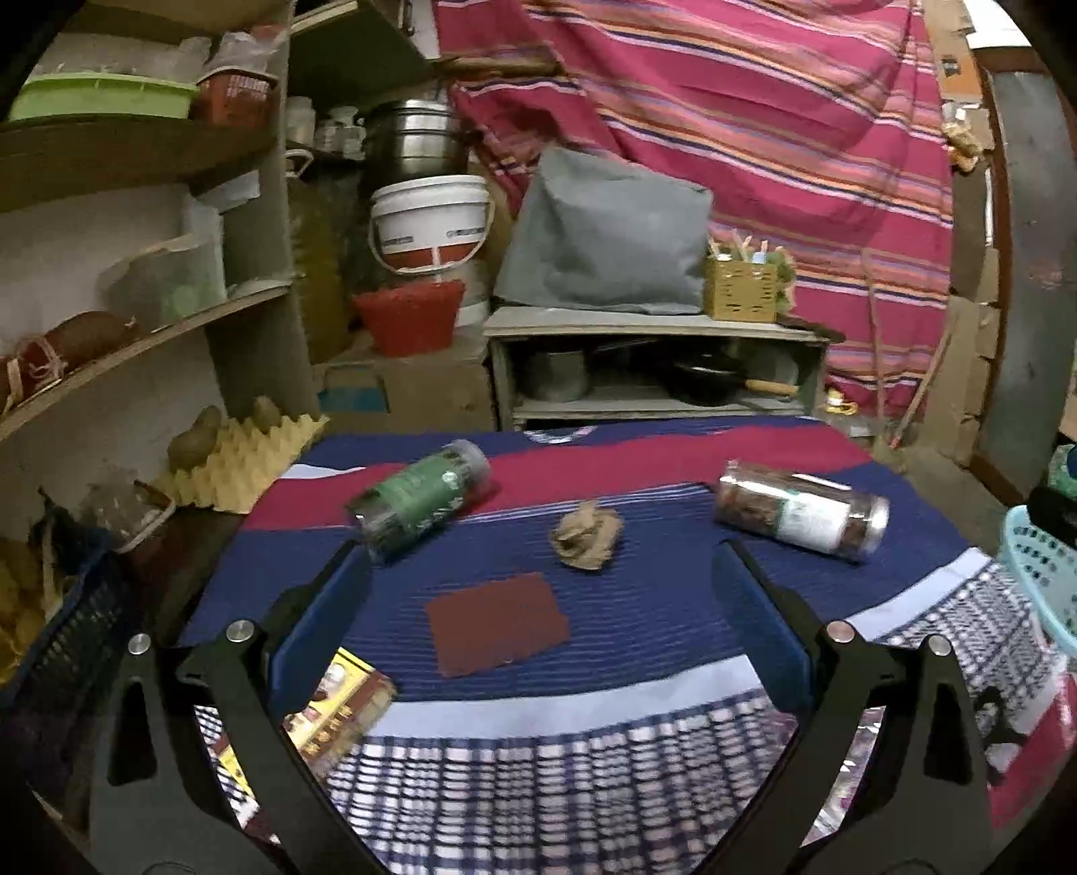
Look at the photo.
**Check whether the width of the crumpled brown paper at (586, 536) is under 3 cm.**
no

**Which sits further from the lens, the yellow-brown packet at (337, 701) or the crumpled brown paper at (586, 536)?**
My answer is the crumpled brown paper.

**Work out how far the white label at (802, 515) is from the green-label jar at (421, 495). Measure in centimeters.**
Close to 30.5 cm.

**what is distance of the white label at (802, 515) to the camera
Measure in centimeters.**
About 27.3 cm from the camera.

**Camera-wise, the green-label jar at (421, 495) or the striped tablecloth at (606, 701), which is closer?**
That's the striped tablecloth.

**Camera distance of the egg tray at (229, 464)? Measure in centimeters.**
That's 56.8 cm.

